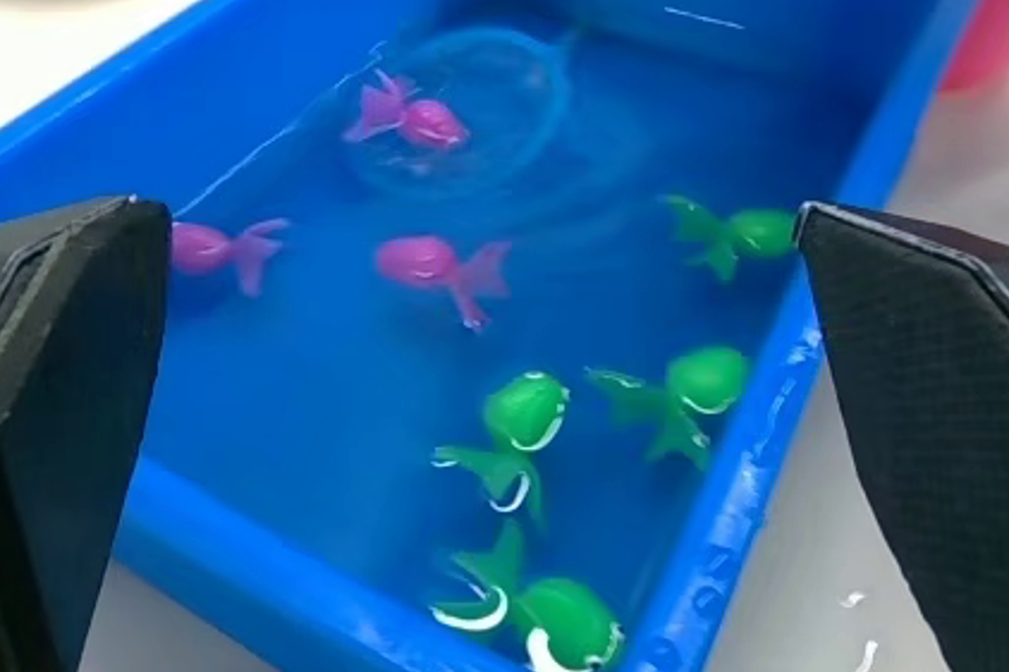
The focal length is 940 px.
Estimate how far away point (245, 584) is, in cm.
15.1
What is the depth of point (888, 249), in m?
0.082
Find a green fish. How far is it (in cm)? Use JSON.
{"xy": [570, 632], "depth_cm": 19.1}
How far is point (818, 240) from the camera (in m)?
0.095
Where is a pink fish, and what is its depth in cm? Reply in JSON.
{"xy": [422, 261], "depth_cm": 27.7}
